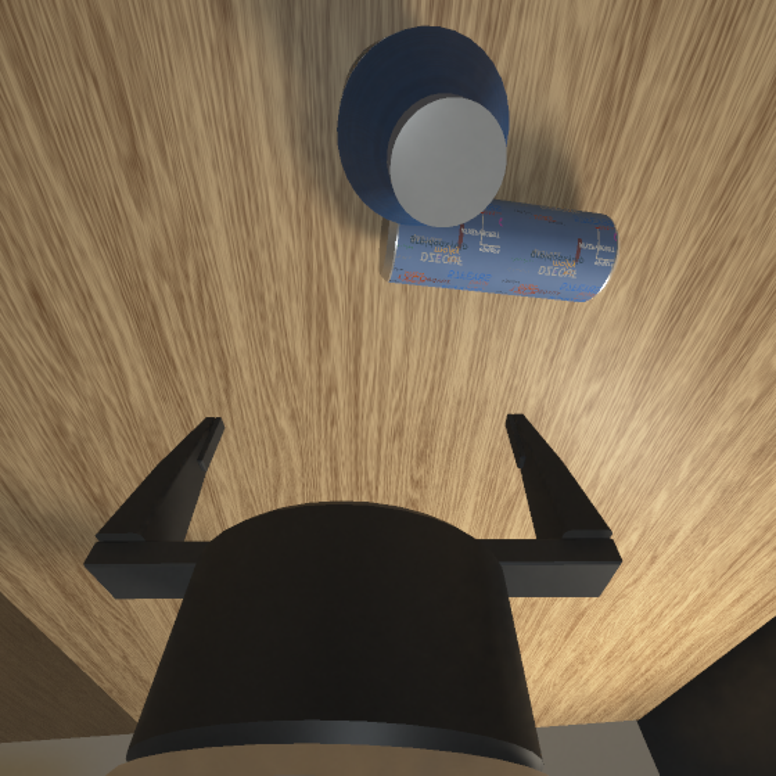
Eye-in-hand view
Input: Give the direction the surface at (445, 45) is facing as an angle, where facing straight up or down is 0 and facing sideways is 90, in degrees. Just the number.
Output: 62
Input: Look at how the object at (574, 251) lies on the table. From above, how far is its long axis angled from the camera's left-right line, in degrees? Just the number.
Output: 8
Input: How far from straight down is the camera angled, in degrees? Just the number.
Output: 38
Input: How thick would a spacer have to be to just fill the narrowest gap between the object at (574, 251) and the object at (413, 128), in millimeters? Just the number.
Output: 5
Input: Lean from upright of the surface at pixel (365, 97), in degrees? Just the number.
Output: 28
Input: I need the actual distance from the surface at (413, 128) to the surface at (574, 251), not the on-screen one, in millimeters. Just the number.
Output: 166
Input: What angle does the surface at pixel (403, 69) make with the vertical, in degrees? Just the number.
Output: 28
